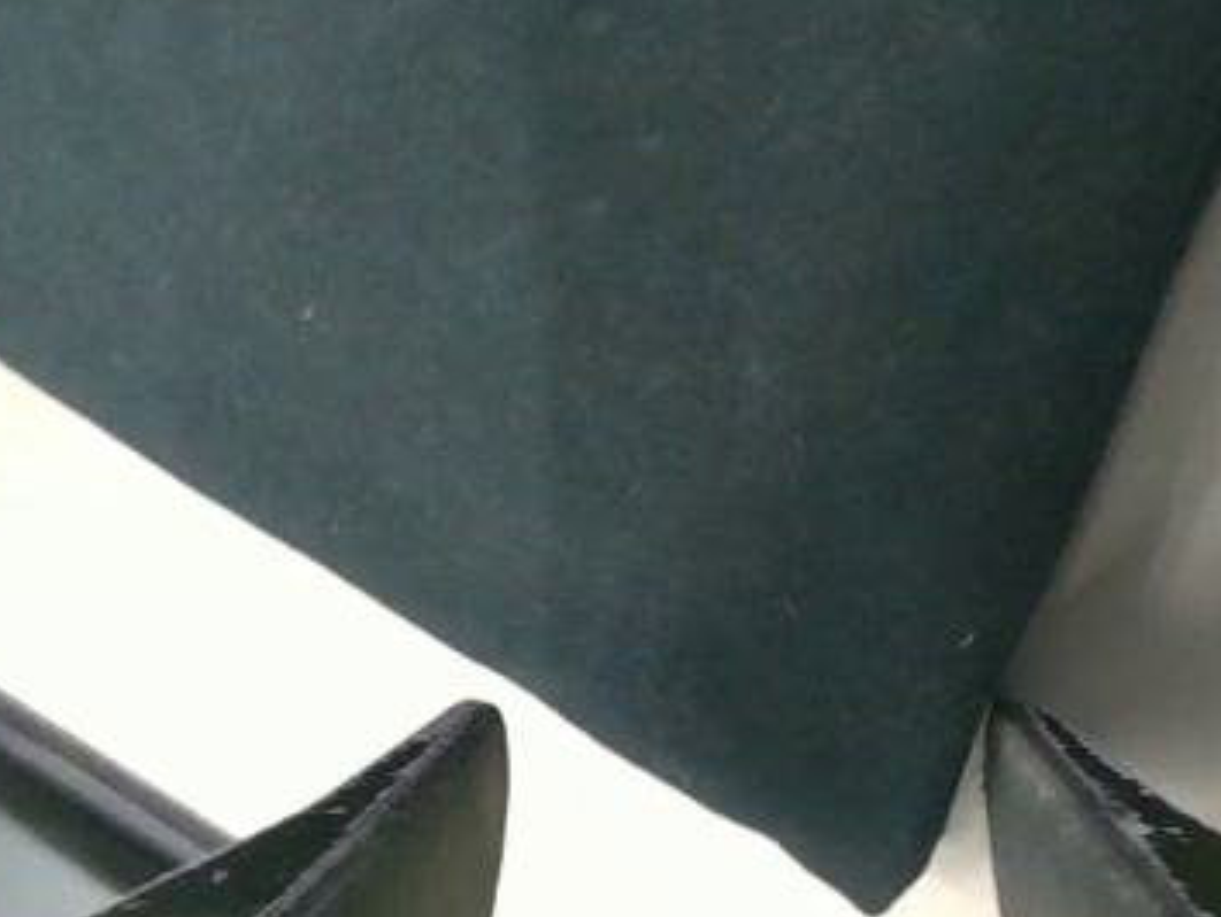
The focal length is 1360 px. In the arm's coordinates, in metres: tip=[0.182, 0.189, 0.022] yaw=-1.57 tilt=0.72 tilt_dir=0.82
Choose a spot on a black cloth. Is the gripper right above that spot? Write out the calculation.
Black cloth: pixel (615, 167)
Going straight down, the gripper lands at: (778, 706)
Offset right in the image ≈ -0.018 m
Offset up in the image ≈ 0.059 m
Image right, in the arm's axes = (cos(yaw), sin(yaw)) = (cos(-1.57), sin(-1.57)) = (0.001, -1.000)
Image up, in the arm's axes = (-sin(yaw), cos(yaw)) = (1.000, 0.001)
Move = offset right · image right + offset up · image up = -0.018 · (0.001, -1.000) + 0.059 · (1.000, 0.001) = (0.059, 0.018) m
New position = tip + move = (0.182, 0.189) + (0.059, 0.018) = (0.241, 0.207) m
Length of the move = √(0.059² + 0.018²) = 0.062 m
Lined up (within 0.02 m)? 0.062 ≥ 0.02, so no
